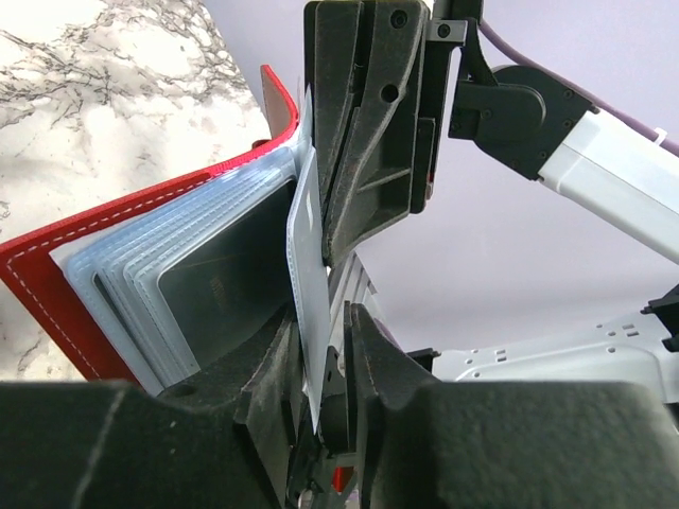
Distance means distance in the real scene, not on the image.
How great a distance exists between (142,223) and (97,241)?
1.2 centimetres

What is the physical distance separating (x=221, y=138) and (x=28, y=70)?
0.650 ft

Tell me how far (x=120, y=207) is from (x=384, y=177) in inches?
4.85

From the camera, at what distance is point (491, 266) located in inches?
25.97

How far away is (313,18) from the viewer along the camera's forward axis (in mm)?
198

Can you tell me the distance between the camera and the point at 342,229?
0.562 ft

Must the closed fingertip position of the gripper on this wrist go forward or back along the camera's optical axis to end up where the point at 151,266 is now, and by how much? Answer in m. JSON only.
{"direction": "back", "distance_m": 0.045}

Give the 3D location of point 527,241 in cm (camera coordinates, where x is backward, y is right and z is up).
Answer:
(-62.4, 27.8, 2.8)

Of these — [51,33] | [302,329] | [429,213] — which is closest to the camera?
[302,329]

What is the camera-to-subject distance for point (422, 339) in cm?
77.3

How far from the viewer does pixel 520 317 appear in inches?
27.47

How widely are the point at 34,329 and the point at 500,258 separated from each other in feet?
1.945

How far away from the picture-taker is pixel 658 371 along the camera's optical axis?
12.14 inches

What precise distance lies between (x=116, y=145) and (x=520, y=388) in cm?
35.9

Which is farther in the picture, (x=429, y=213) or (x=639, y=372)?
(x=429, y=213)

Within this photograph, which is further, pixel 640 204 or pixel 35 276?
pixel 640 204

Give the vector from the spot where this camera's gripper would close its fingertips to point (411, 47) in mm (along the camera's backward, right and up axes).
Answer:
(-32, 37, 112)

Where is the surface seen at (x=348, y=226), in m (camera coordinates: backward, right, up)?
(-0.179, 0.002, 0.014)

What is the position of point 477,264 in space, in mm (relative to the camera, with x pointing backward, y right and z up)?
(-663, 215, -8)

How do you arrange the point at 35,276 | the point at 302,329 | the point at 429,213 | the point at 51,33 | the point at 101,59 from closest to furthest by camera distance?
the point at 35,276
the point at 302,329
the point at 51,33
the point at 101,59
the point at 429,213

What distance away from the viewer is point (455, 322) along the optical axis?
736 millimetres

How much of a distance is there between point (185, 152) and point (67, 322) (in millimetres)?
312

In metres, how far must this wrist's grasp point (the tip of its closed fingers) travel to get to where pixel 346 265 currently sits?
0.518

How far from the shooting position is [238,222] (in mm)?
127

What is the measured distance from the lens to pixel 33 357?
0.227m

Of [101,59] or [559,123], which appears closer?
[559,123]

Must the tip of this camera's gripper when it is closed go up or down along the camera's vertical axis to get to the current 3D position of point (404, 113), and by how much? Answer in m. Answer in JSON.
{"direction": "up", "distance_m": 0.090}
